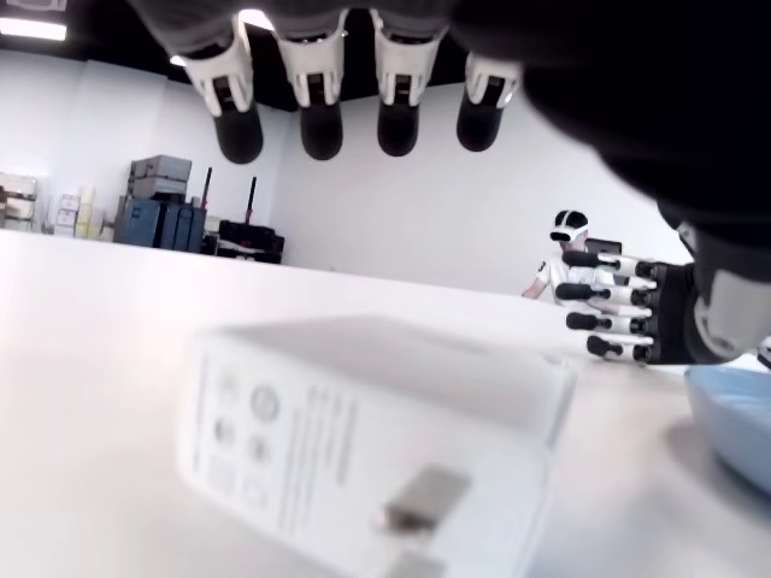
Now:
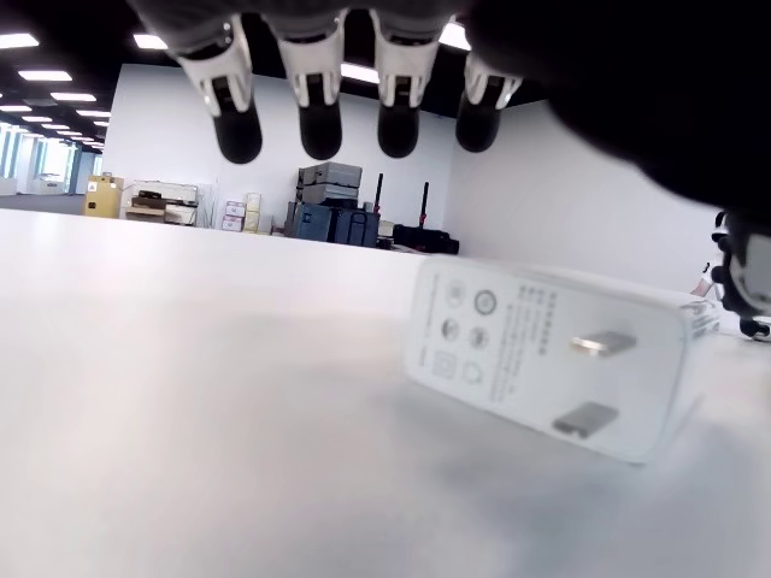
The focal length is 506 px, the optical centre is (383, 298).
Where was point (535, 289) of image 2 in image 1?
[329, 394]
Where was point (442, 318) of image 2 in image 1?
[215, 416]
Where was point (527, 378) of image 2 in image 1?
[323, 506]
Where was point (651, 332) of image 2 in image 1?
[494, 470]
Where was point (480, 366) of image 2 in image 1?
[263, 485]
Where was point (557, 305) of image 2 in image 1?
[359, 422]
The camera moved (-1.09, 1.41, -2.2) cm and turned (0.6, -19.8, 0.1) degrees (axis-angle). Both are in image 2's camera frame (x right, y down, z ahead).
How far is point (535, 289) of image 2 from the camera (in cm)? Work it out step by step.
Match in image 1: (329, 394)
Lens distortion: small
With the camera's turn undone = (329, 394) rotated by (-0.6, 19.8, -0.1) degrees = (507, 402)
Disparity in y = 402 - 289 = 113 px
Pixels from centre = 402 - 298 = 104 px
Depth = (focal length × move down - pixels from centre × move ahead) / disparity = (506 × 1.41 - 104 × (-2.2)) / 113 = (713.46 - (-228.8)) / 113 = 942.26 / 113 = 8.3 cm
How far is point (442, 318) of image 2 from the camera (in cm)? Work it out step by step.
Match in image 1: (215, 416)
Lens distortion: too large to triangulate
Estimated depth ≈ 9.3 cm
